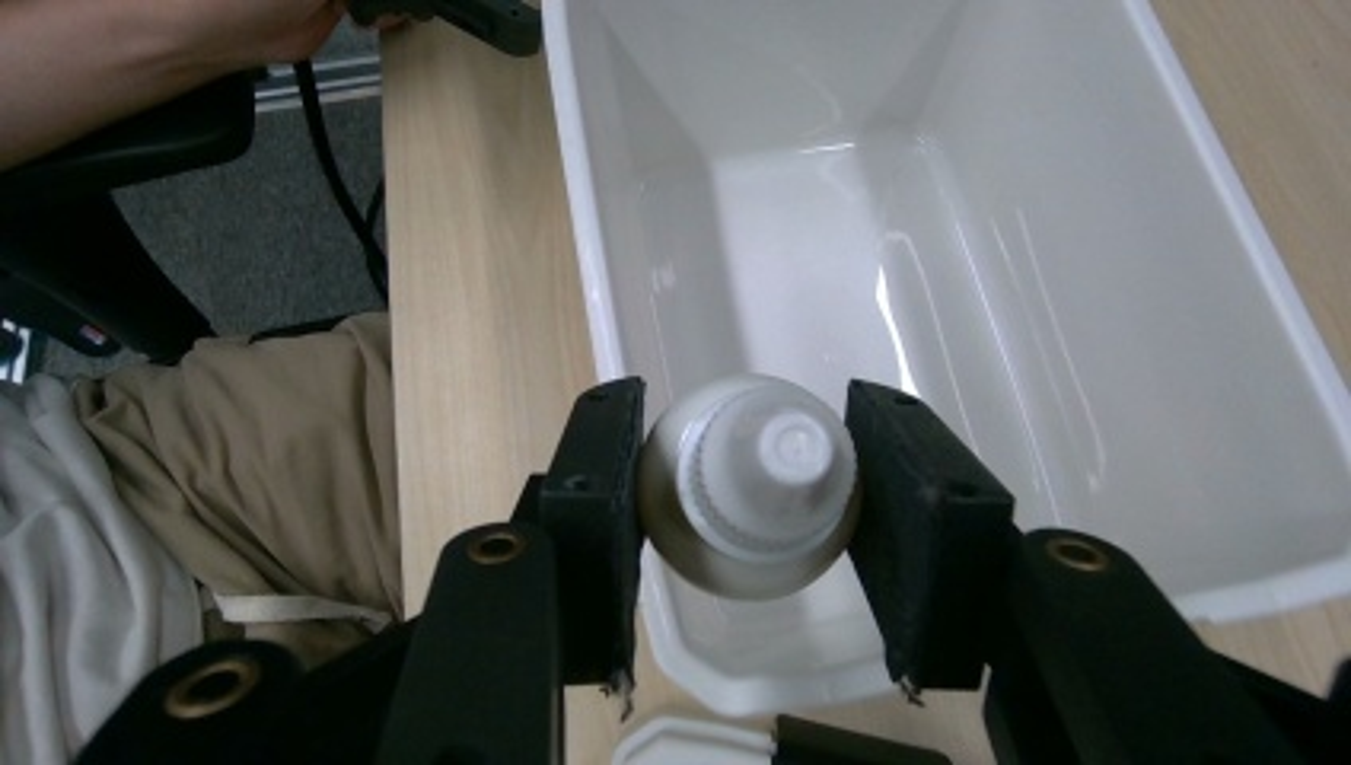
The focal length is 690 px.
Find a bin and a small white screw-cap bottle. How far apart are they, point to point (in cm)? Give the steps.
Bin: at (890, 205), depth ≈ 32.8 cm
Small white screw-cap bottle: at (753, 482), depth ≈ 8.2 cm
Offset across the image ≈ 13.5 cm
Depth offset = 32.8 - 8.2 = 24.6 cm
Straight-line distance = sqrt(offset across the image^2 + depth offset^2) = sqrt(13.5^2 + 24.6^2) = 28.1 cm
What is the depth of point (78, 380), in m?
0.42
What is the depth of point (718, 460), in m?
0.08
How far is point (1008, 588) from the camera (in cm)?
7.1
